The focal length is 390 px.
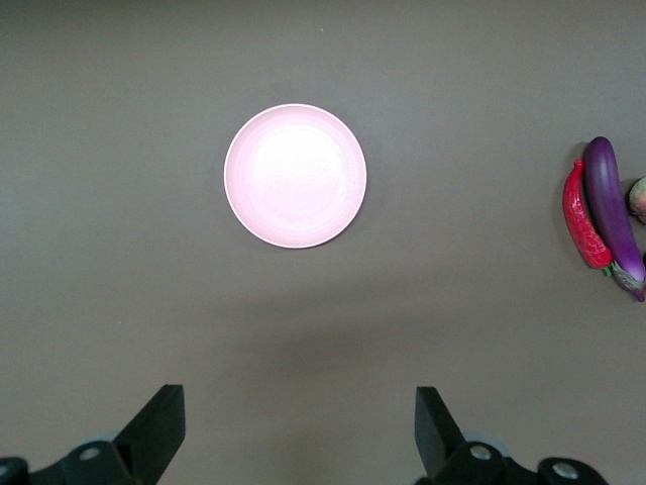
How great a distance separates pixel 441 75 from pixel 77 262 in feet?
1.955

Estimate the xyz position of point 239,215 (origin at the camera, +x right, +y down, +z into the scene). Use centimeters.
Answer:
(-12.1, -4.4, 54.9)

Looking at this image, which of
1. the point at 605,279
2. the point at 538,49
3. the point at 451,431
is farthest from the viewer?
the point at 605,279

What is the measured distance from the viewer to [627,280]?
1.861 feet

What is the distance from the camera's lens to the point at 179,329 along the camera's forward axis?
0.589 m

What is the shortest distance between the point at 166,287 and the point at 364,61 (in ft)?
1.431

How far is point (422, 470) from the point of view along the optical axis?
0.611 meters

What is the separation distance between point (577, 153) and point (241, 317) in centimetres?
54.8

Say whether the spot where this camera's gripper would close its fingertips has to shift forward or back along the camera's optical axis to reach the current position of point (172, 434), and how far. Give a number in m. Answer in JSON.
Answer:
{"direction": "back", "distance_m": 0.026}

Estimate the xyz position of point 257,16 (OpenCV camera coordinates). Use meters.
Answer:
(-0.095, -0.321, 0.541)

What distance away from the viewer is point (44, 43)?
543 millimetres

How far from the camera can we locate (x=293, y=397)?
60.1cm

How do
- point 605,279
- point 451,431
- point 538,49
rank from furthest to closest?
1. point 605,279
2. point 538,49
3. point 451,431

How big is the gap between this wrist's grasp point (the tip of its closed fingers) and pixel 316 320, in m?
0.426

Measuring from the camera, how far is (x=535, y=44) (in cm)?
54.5

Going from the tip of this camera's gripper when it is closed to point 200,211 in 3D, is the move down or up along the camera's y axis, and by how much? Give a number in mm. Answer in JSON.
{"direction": "up", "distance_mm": 114}

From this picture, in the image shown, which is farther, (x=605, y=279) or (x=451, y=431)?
(x=605, y=279)

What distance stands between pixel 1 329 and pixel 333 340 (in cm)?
50.3

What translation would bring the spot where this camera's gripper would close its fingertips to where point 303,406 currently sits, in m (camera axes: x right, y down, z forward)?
(-0.025, 0.184, 0.438)

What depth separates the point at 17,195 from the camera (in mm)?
566

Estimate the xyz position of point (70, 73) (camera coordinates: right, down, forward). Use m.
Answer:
(-0.362, -0.245, 0.548)

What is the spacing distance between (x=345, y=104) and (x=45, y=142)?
434 millimetres

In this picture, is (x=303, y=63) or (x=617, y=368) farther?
(x=617, y=368)

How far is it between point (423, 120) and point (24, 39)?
0.570 m

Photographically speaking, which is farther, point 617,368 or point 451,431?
point 617,368

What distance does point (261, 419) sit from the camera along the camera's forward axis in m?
0.605

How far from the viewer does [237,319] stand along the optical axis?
23.11 inches
